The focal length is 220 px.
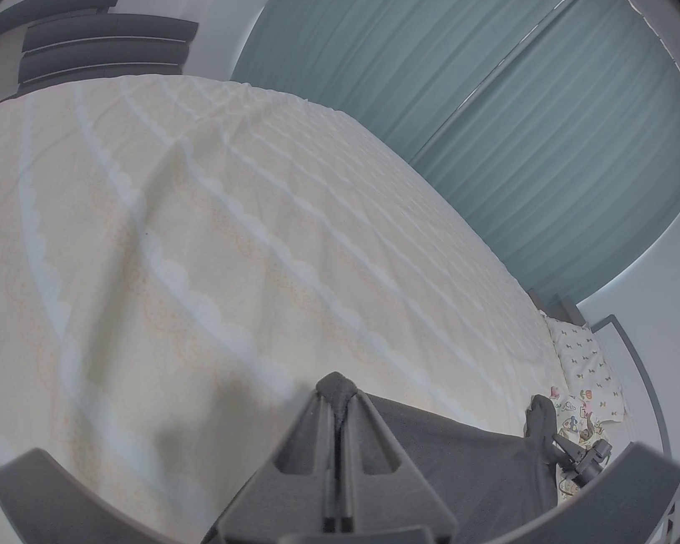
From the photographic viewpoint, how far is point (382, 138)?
4.259ft

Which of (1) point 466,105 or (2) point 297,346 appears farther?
(1) point 466,105

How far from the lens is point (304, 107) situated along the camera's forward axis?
57.8 centimetres

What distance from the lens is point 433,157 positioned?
1.220 metres

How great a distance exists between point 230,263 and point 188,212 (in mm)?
56

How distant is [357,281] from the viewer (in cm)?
21.1

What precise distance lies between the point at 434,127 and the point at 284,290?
1471 millimetres

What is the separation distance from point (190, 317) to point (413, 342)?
0.192 meters

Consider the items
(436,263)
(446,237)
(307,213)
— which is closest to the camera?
(307,213)

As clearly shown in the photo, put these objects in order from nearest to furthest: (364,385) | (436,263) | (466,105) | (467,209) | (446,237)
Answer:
1. (364,385)
2. (436,263)
3. (446,237)
4. (466,105)
5. (467,209)

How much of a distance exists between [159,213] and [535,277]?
2020 mm

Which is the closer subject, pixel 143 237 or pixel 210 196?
pixel 143 237

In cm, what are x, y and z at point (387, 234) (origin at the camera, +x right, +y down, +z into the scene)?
(7.2, -5.6, 31.9)

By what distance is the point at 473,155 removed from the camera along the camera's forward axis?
1116mm

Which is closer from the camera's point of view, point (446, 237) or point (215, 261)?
point (215, 261)

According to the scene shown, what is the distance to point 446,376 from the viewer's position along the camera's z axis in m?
0.204

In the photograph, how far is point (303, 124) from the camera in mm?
445

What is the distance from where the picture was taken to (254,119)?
0.319 meters

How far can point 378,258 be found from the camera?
261 mm

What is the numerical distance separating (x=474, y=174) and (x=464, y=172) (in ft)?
0.218

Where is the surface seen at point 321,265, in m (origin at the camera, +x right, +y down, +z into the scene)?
(-0.017, -0.005, 0.194)

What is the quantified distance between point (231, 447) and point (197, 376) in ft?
0.131

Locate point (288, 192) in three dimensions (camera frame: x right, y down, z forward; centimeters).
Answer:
(-5.9, -9.1, 23.6)
